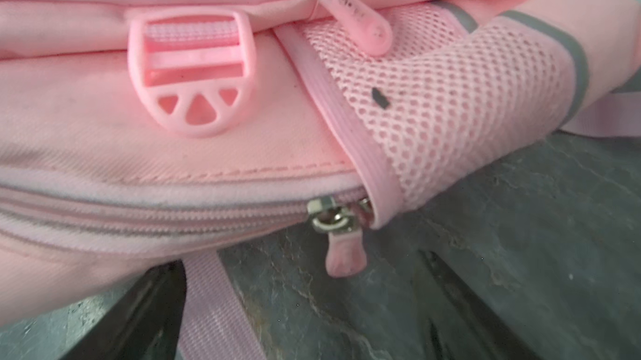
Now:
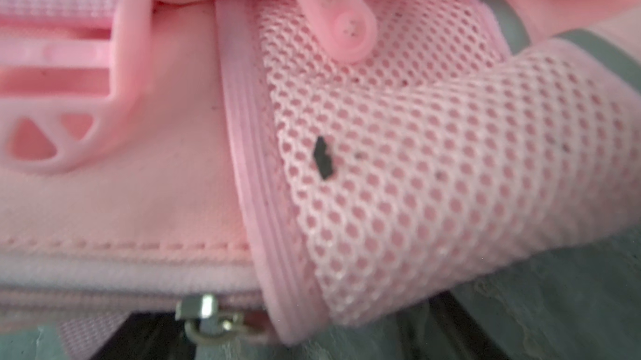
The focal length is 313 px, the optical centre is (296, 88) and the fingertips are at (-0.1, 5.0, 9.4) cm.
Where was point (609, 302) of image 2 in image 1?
[542, 233]
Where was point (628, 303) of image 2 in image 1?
[554, 231]
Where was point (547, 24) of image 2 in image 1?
[487, 16]
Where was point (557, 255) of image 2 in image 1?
[504, 207]
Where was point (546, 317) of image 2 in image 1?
[503, 254]
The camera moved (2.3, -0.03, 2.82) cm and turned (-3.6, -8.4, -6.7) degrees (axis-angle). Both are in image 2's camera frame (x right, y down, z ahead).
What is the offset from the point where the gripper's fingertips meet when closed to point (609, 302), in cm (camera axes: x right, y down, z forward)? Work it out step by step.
In image 1: (542, 233)
Lens distortion: small
With the camera's turn undone = (542, 233) rotated by (3.6, 8.4, 6.7) degrees = (596, 260)
Parallax in y = 260 - 302 = -42 px
Pixels from centre = 260 - 88 = 172 px
Depth = (focal length · move down - pixels from centre · move ahead) / parallax = (313 · (-0.03) - 172 · 2.82) / (-42) = (-9.39 - 485.04) / (-42) = -494.43 / (-42) = 11.8 cm
Right of the camera ≈ 11.8 cm
Down from the camera ≈ 7.6 cm
Offset = (right, down, depth) - fingertips = (11.8, 7.6, 11.8) - (-0.1, 5.0, 9.4) = (11.9, 2.6, 2.4) cm
If I closed now, would that point be between the fingertips? no
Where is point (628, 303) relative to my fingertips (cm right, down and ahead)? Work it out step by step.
In image 1: (554, 231)
Lens distortion: small
With the camera's turn undone = (554, 231) rotated by (3.6, 8.4, 6.7) degrees = (611, 261)
Parallax in y = 261 - 303 = -42 px
Pixels from centre = 261 - 88 = 173 px
Depth = (focal length · move down - pixels from centre · move ahead) / parallax = (313 · (-0.03) - 173 · 2.82) / (-42) = (-9.39 - 487.86) / (-42) = -497.25 / (-42) = 11.8 cm
Right of the camera ≈ 12.6 cm
Down from the camera ≈ 7.6 cm
Offset = (right, down, depth) - fingertips = (12.6, 7.6, 11.8) - (-0.1, 5.0, 9.4) = (12.7, 2.6, 2.4) cm
If I closed now, would that point be between the fingertips? no
